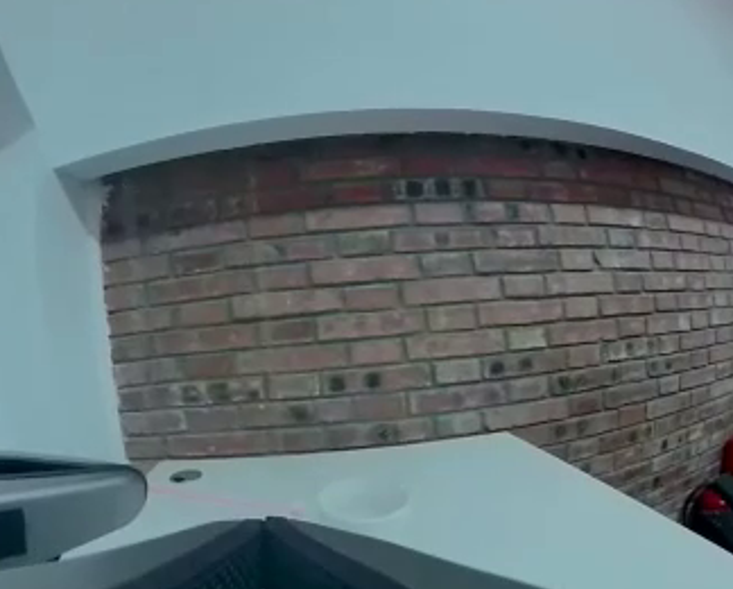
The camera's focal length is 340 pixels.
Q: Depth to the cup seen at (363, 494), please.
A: Its depth is about 0.349 metres.
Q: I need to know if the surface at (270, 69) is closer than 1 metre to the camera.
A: Yep.
